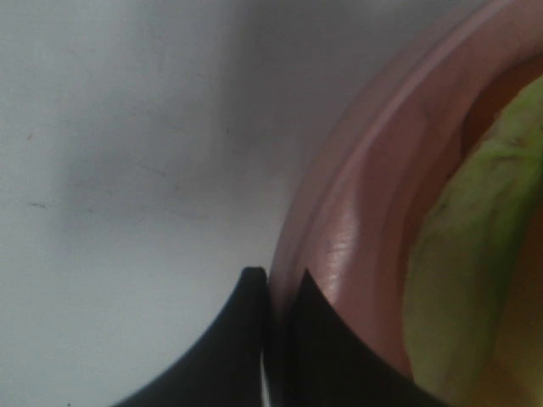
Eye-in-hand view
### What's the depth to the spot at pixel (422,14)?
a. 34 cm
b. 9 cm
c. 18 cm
c. 18 cm

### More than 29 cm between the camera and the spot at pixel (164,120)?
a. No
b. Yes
a. No

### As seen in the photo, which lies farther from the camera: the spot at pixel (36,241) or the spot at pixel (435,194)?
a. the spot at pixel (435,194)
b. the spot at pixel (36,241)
b. the spot at pixel (36,241)

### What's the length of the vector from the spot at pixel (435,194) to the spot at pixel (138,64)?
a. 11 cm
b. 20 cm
a. 11 cm

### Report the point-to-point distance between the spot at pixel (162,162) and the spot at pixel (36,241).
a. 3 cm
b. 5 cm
b. 5 cm

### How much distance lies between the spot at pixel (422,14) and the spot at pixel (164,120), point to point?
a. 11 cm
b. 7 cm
a. 11 cm

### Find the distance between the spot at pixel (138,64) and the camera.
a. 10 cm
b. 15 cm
b. 15 cm

